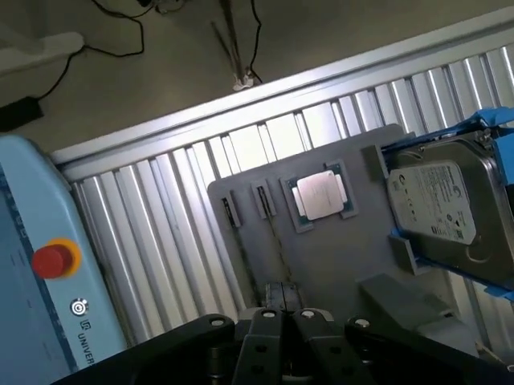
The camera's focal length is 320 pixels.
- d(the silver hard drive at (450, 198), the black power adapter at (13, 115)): 142.3 centimeters
